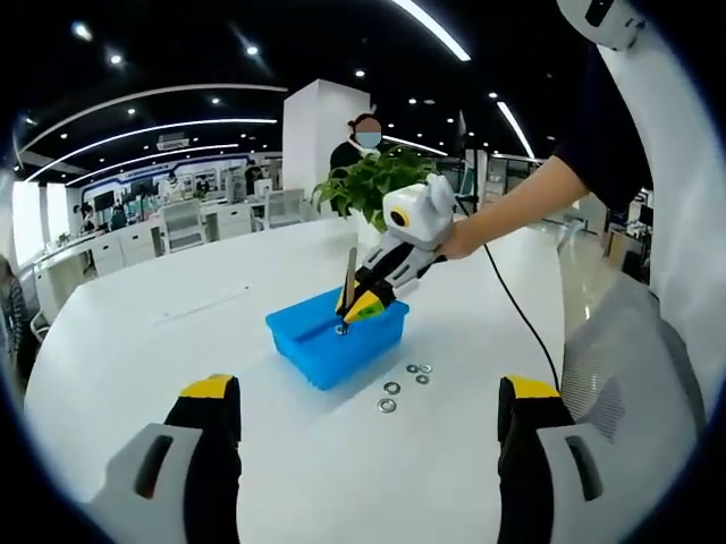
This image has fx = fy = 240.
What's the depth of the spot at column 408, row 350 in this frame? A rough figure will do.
32 centimetres

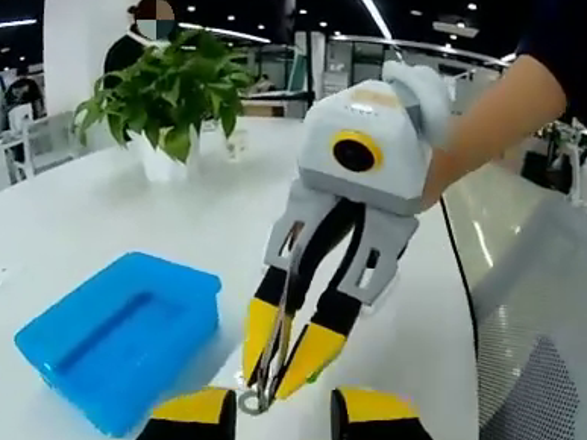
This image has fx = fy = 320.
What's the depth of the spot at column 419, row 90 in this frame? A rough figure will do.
16 centimetres

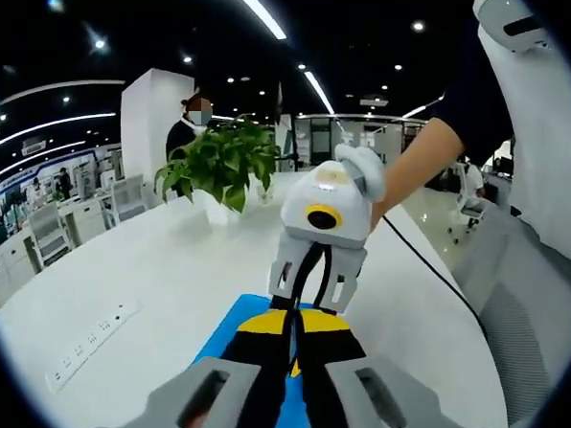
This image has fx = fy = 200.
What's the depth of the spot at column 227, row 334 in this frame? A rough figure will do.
20 centimetres

